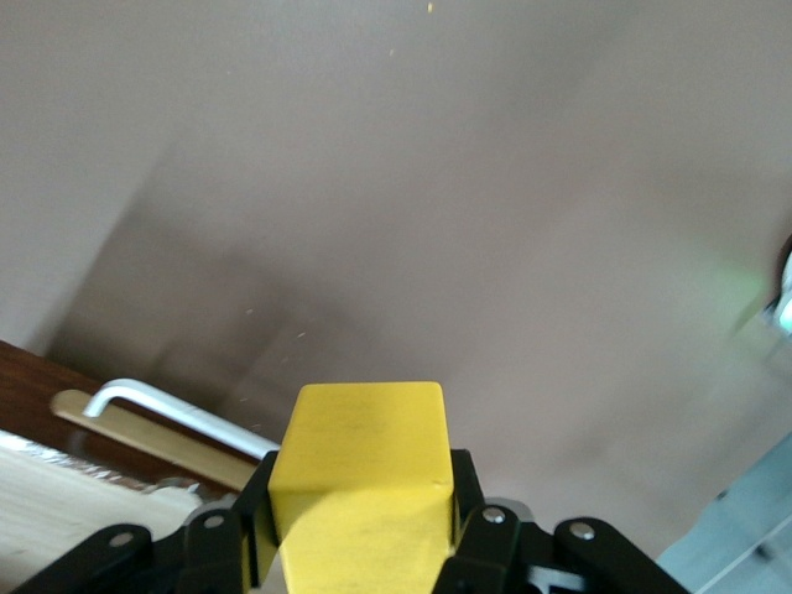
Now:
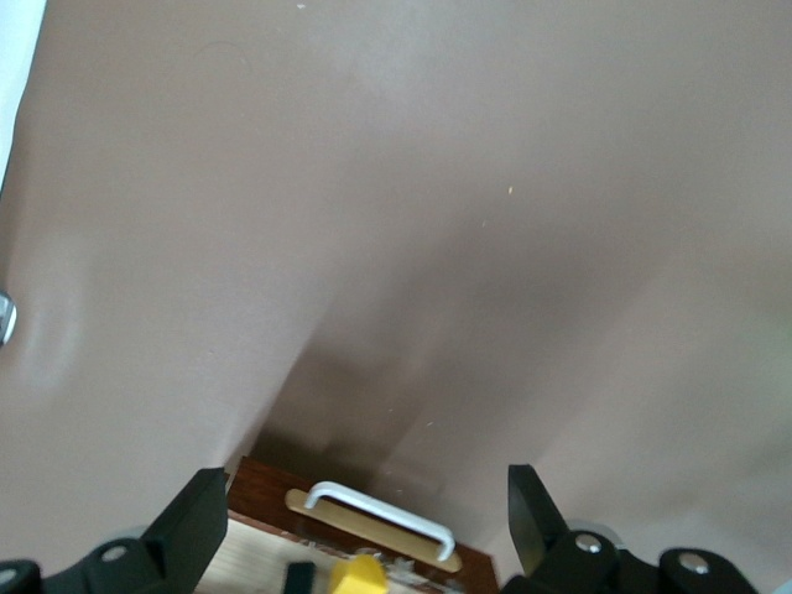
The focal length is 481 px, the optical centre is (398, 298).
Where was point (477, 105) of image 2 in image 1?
out of view
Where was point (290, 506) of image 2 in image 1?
[57, 411]
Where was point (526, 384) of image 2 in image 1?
[429, 289]
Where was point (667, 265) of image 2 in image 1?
[611, 147]
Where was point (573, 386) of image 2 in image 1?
[485, 298]
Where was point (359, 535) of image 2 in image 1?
[170, 459]
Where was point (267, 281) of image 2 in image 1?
[70, 91]
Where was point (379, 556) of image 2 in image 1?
[195, 489]
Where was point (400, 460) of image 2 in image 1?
[260, 383]
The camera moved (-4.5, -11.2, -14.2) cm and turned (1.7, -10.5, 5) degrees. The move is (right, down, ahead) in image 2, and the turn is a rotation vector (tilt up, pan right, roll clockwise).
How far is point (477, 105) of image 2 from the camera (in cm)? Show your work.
Match in image 1: out of view, so can't triangulate
Estimated depth ≈ 49.1 cm
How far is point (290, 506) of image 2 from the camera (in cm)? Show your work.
Match in image 1: (57, 411)
Lens distortion: small
Without the rotation = (57, 411) rotated by (-1.7, 10.5, -5) degrees = (184, 437)
Disparity in x = 184 - 290 = -106 px
Pixels from centre = 184 - 398 = -214 px
Depth = (focal length · move right - pixels from centre · move ahead) / disparity = (481 · (-4.5) - (-214) · (-14.2)) / (-106) = (-2164.5 - 3038.8) / (-106) = -5203.3 / (-106) = 49.1 cm
